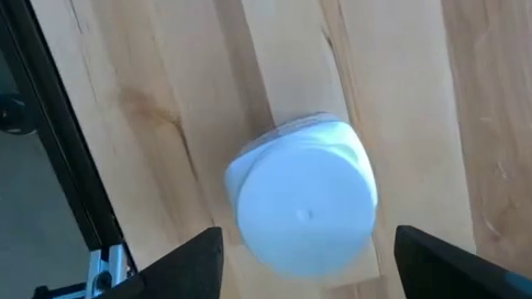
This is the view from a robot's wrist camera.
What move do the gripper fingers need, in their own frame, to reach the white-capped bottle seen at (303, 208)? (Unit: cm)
left: 0.4; up: 1.3; back: 0.5
